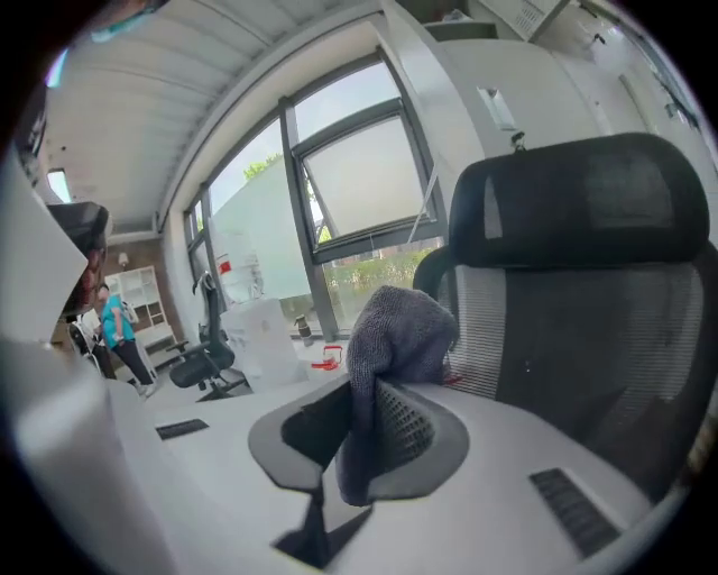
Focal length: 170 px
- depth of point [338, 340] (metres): 1.37
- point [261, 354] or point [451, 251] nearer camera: point [451, 251]
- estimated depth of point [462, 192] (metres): 0.19
